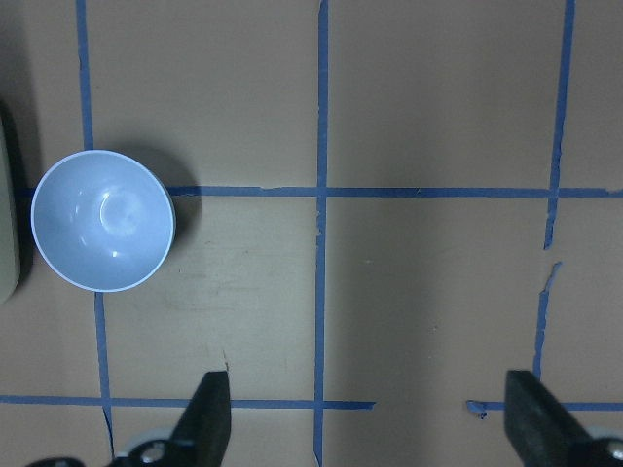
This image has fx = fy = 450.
The surface at (127, 338) from the surface at (369, 78), distance?
=> 38.2 centimetres
What is the distance between the surface at (167, 215) and the surface at (464, 449), measured point to point?
=> 42.2 centimetres
Check: the surface at (167, 215) nearer than 30 centimetres to camera?
=> no
Which lies at the greater depth: the surface at (36, 433) or the surface at (369, 78)?
=> the surface at (36, 433)
I want to know how far the surface at (127, 338) is from the camera.
=> 50.2 centimetres
please estimate depth for the surface at (451, 288)
=> 48.6 centimetres
How far is the surface at (379, 266) away from the surface at (36, 433)?
=> 44.1 centimetres
What's the z-distance of the surface at (464, 449) from the camera?
=> 51.5 centimetres
